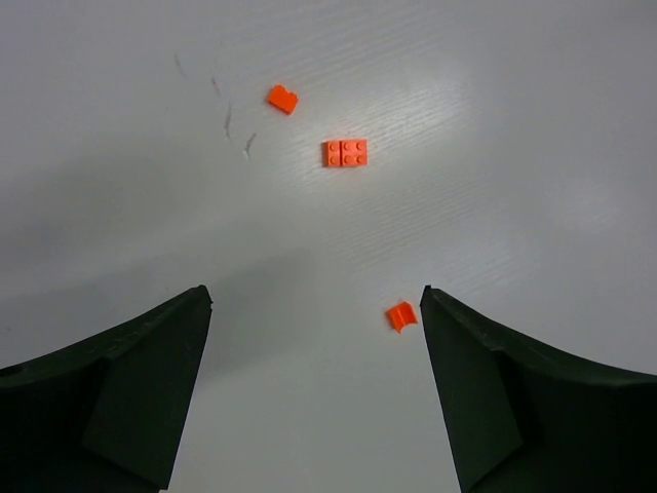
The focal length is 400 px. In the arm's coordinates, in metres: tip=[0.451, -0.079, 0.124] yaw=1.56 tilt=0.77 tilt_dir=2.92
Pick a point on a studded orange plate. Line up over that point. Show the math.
Studded orange plate: at (346, 152)
Spot straight below the gripper: (284, 255)
Offset right in the image ~ 0.037 m
Offset up in the image ~ 0.063 m
Image right, in the arm's axes = (cos(yaw), sin(yaw)) = (cos(1.56), sin(1.56)) = (0.011, 1.000)
Image up, in the arm's axes = (-sin(yaw), cos(yaw)) = (-1.000, 0.011)
Move = offset right * image right + offset up * image up = 0.037 * (0.011, 1.000) + 0.063 * (-1.000, 0.011) = (-0.063, 0.038) m
New position = tip + move = (0.451, -0.079) + (-0.063, 0.038) = (0.388, -0.041) m
Length of the move = sqrt((-0.063)**2 + 0.038**2) = 0.074 m
Lined up to begin with (within 0.02 m)? 0.074 >= 0.02, so no
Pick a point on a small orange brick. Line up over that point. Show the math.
Small orange brick: at (282, 100)
Spot straight below the gripper: (284, 255)
Offset right in the image ~ -0.001 m
Offset up in the image ~ 0.094 m
Image right, in the arm's axes = (cos(yaw), sin(yaw)) = (cos(1.56), sin(1.56)) = (0.011, 1.000)
Image up, in the arm's axes = (-sin(yaw), cos(yaw)) = (-1.000, 0.011)
Move = offset right * image right + offset up * image up = -0.001 * (0.011, 1.000) + 0.094 * (-1.000, 0.011) = (-0.094, 0.000) m
New position = tip + move = (0.451, -0.079) + (-0.094, 0.000) = (0.357, -0.079) m
Length of the move = sqrt((-0.094)**2 + 0.000**2) = 0.094 m
Lined up to begin with (within 0.02 m)? 0.094 >= 0.02, so no
